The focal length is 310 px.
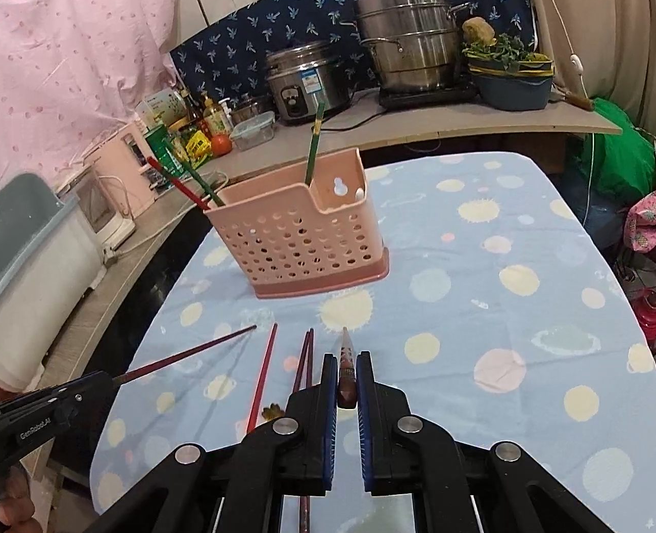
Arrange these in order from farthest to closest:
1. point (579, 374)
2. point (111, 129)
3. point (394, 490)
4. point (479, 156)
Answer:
point (111, 129) > point (479, 156) > point (579, 374) > point (394, 490)

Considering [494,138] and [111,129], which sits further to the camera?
[111,129]

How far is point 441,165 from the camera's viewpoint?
0.55 meters

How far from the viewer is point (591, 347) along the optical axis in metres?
0.21

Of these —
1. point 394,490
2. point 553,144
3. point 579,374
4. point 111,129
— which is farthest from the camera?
point 111,129

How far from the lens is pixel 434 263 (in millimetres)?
364

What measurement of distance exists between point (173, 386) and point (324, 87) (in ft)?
2.96

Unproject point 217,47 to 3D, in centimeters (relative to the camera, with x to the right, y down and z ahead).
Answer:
(-47.5, -92.0, 102.8)

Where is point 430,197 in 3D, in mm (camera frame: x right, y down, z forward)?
(161, -111, 478)

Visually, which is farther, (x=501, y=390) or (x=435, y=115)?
(x=435, y=115)

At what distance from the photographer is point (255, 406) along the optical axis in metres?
0.30

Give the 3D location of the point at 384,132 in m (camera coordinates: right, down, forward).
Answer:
(0.130, -0.318, 0.691)

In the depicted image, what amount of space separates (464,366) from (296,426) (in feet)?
0.76

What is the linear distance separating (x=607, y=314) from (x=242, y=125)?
1077 mm

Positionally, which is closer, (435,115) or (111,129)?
(435,115)

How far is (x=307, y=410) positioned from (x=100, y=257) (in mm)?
667

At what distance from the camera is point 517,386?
0.22 metres

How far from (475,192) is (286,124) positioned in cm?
77.0

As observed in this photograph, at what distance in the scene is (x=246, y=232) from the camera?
357 millimetres

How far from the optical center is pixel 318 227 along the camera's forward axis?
0.34 meters

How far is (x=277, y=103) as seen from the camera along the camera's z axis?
0.94 meters

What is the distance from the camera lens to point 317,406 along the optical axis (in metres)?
0.09

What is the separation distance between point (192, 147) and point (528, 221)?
109.7 cm
